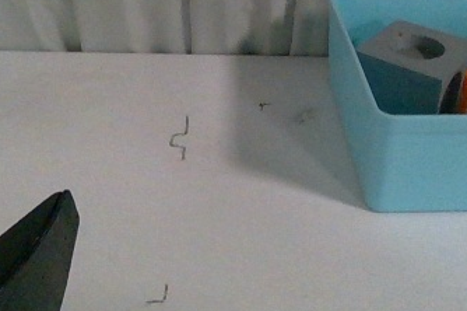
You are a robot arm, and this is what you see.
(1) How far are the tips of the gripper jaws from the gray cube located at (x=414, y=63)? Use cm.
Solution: 42.5
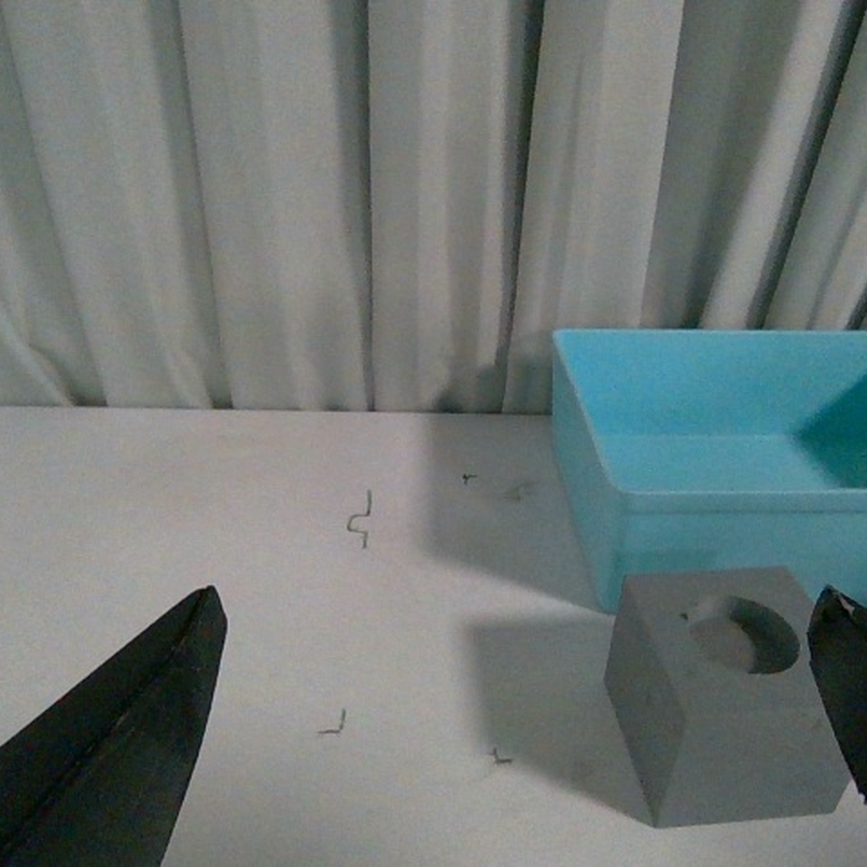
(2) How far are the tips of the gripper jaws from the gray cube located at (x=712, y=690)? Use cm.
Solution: 24.8
